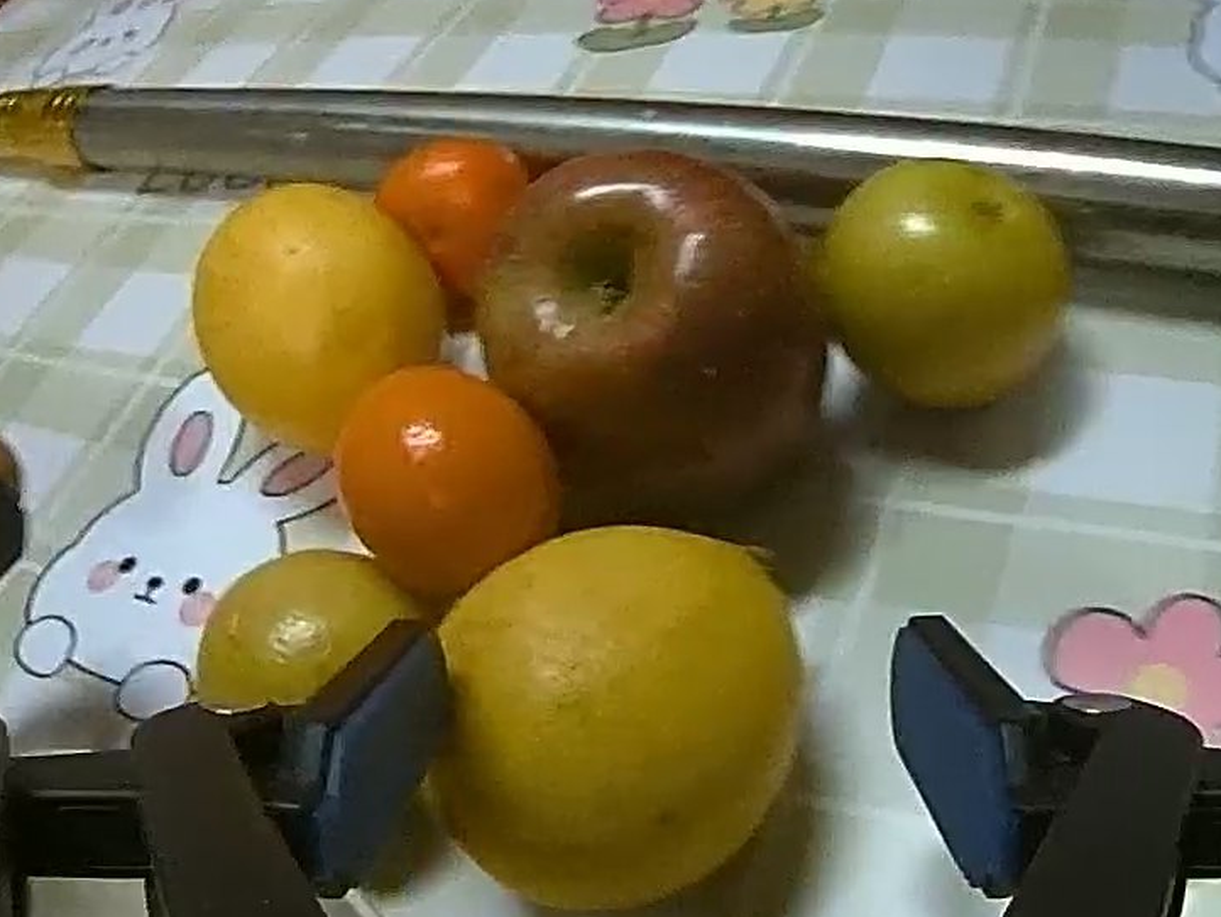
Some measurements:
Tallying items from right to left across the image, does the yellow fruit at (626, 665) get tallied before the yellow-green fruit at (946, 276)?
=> no
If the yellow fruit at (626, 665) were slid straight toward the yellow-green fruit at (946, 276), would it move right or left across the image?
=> right
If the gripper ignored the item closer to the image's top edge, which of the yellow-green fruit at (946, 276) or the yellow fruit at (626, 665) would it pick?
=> the yellow fruit
